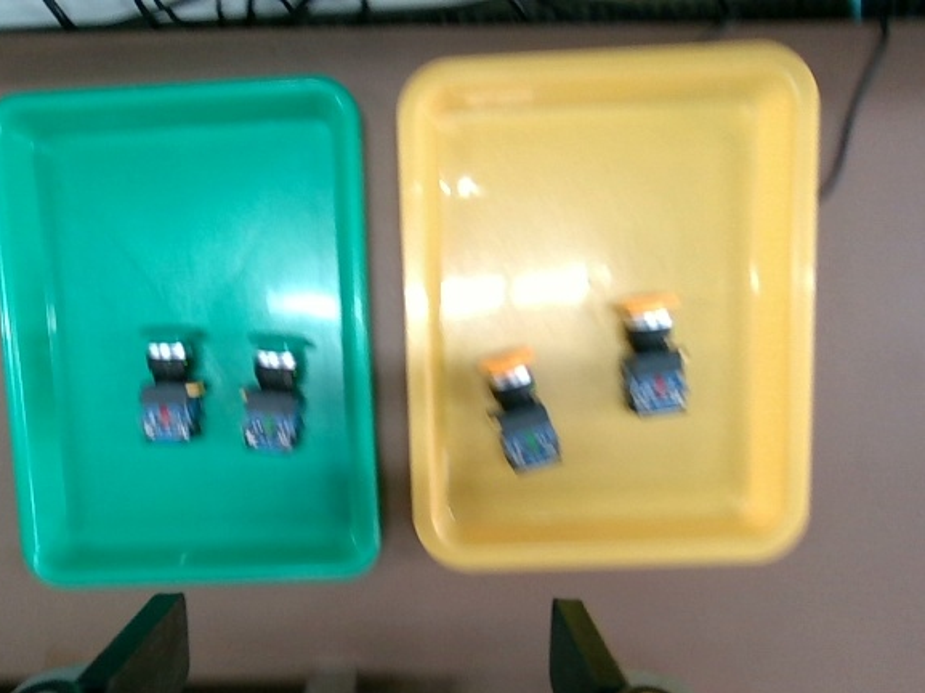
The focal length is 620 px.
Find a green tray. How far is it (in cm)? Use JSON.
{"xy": [196, 209], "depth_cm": 43.2}
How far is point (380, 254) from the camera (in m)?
0.431
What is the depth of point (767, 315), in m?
0.421
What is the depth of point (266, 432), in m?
0.417
